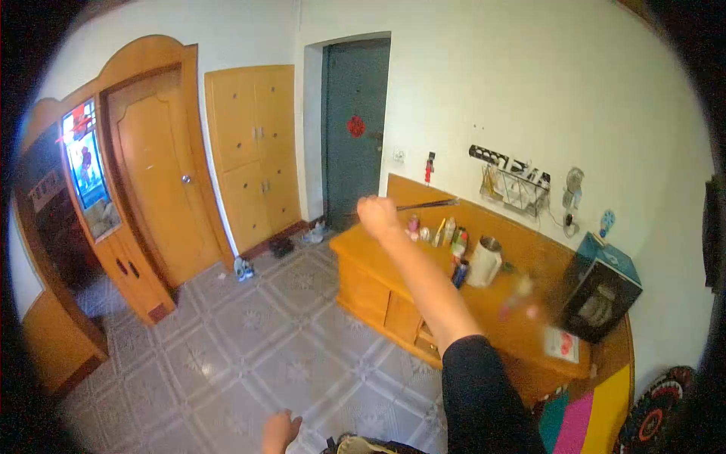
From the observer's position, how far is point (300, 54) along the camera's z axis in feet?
4.964

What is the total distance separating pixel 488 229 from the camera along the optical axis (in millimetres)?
1185

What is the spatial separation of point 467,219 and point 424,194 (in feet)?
1.000

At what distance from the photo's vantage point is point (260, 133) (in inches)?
65.20

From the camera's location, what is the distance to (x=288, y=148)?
198.3cm

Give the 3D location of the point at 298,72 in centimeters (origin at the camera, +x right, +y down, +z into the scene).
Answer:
(-60.0, -141.8, 162.7)

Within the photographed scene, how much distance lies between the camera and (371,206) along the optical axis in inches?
18.56

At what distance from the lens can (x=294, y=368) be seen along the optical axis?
1.332 metres

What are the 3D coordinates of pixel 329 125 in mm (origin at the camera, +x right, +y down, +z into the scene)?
(-351, -1013, 1998)

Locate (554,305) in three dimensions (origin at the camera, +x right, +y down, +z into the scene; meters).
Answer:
(1.023, 0.394, 0.918)

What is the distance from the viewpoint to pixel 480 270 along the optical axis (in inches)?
42.88

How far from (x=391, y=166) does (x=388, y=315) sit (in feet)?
3.310

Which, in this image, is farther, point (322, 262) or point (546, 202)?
point (322, 262)

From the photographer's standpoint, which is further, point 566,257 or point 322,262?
point 322,262

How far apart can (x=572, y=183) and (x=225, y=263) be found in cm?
269.8

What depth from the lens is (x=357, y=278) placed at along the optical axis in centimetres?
156.6

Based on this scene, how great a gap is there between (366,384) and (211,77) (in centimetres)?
237.7

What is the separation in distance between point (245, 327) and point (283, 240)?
999 millimetres

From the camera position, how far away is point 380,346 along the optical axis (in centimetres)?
151.4

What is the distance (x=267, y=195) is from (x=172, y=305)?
1399mm

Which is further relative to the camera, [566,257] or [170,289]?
[170,289]
